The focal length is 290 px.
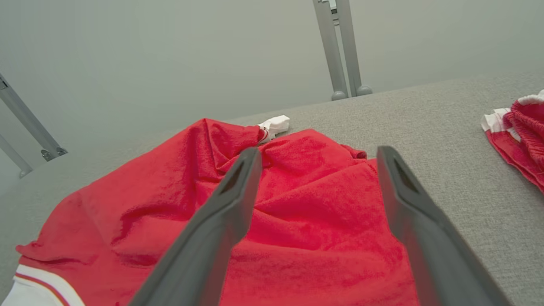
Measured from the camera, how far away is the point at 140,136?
579 mm

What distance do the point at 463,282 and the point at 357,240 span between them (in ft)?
0.580

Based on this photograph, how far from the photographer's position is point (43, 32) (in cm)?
81.6

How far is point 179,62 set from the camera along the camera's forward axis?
2.603 ft

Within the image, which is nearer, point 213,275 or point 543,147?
point 213,275

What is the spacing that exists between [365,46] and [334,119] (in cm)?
37.5

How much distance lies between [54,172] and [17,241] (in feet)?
0.608

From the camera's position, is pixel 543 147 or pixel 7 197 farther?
pixel 7 197

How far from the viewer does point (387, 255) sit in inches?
8.22

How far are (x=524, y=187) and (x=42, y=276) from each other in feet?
1.509

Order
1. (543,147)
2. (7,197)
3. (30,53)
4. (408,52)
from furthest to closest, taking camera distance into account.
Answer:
(30,53)
(408,52)
(7,197)
(543,147)

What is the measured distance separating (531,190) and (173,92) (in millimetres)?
834

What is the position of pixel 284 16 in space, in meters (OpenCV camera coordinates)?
(0.029, -0.324, 0.670)

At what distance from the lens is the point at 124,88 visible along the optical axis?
2.883ft

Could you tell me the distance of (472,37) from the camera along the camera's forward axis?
597 mm

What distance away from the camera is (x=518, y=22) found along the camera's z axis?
551 mm

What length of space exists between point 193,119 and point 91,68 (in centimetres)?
31.0

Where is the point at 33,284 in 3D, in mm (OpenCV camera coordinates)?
(-239, 132, 320)

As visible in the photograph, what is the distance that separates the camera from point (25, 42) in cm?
84.2

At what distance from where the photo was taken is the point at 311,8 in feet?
2.121

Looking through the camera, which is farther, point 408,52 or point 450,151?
point 408,52

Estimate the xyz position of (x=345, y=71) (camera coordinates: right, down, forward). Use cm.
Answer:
(19.1, -21.3, 73.1)

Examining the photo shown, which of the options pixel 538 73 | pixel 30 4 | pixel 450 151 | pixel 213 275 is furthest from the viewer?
pixel 30 4
